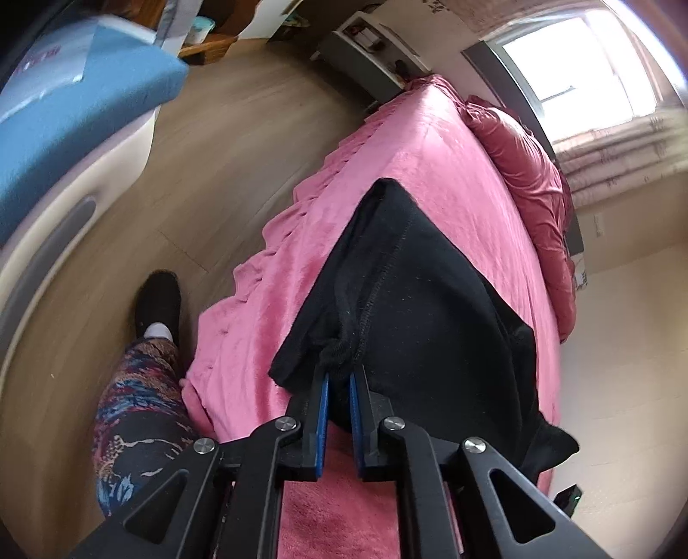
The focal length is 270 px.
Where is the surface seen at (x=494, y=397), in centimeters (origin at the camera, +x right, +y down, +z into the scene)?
(17.2, 10.8, 23.9)

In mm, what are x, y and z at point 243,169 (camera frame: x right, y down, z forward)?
(-269, -368, 653)

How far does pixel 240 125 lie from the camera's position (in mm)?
675

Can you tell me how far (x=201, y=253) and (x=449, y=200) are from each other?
51.2 cm

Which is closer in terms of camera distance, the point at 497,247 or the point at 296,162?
the point at 497,247

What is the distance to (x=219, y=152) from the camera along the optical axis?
0.614 m

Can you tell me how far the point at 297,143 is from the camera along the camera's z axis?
2.663 feet

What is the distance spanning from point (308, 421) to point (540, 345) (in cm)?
80.8

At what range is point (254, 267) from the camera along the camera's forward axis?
35.6cm

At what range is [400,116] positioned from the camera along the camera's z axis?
505mm

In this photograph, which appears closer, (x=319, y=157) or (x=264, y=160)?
(x=264, y=160)

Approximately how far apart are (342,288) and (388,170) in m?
0.216

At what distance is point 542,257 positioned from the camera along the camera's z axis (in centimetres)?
103.6

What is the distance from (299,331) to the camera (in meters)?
0.142

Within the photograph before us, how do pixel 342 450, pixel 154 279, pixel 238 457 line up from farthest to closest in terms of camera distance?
pixel 154 279 > pixel 342 450 > pixel 238 457

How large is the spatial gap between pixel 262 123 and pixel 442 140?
622 millimetres

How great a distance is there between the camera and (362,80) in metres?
1.061

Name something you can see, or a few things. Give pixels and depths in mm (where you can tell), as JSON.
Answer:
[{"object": "black slipper", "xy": [158, 301], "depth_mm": 402}, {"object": "bed", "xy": [430, 163], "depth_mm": 350}, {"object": "bright window", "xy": [576, 64]}, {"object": "dark pink satin pillow", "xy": [529, 172], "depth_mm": 817}, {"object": "pants", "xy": [421, 292]}, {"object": "wood-look floor", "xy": [241, 128], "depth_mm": 675}]
